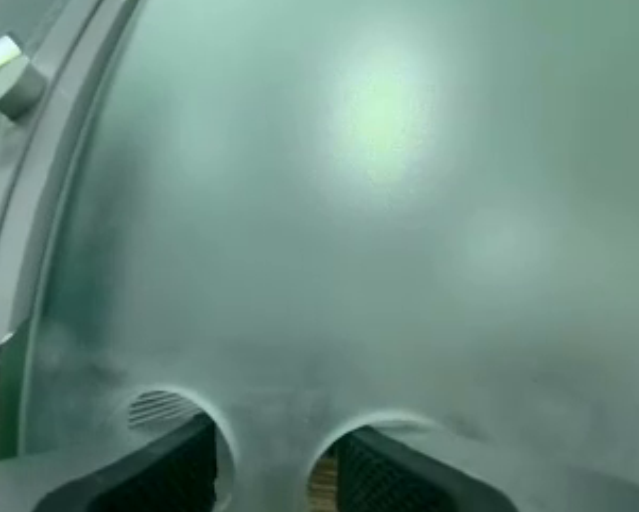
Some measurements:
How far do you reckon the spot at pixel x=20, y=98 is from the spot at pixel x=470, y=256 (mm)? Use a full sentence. Going straight from the spot at pixel x=20, y=98 to the spot at pixel x=470, y=256 covers 202 mm.
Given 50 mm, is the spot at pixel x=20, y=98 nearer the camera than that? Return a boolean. False
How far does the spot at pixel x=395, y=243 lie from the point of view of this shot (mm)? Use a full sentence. The camera depth at the spot at pixel x=395, y=243 is 110 mm.
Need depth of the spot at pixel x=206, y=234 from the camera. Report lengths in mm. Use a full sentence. The distance between the camera and the spot at pixel x=206, y=234 comes out to 108 mm.
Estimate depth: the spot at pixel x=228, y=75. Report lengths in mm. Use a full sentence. Measured from the camera, the spot at pixel x=228, y=75 is 121 mm away.
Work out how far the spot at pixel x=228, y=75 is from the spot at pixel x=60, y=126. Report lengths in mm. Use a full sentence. Measured point to point, the spot at pixel x=228, y=75 and the spot at pixel x=60, y=126 are 76 mm apart.
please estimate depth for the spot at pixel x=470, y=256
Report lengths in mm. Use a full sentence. Along the camera's viewing axis, the spot at pixel x=470, y=256 is 111 mm out.
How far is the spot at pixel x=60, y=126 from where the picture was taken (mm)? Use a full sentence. The spot at pixel x=60, y=126 has a depth from the camera of 103 mm.
